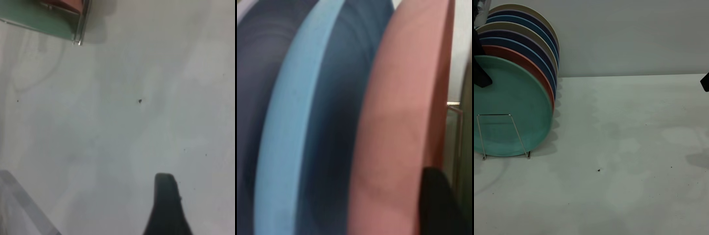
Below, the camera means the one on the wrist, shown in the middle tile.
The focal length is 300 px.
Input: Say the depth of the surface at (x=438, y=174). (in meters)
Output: Roughly 0.114m.
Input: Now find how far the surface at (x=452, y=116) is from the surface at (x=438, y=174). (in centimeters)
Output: approx 17.0cm
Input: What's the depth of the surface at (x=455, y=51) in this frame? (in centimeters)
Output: Its depth is about 27.9cm.
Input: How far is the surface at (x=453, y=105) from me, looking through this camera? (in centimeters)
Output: I'd estimate 27.6cm.
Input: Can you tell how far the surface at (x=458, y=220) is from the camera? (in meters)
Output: 0.085m or so.
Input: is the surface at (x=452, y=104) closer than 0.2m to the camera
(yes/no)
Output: no
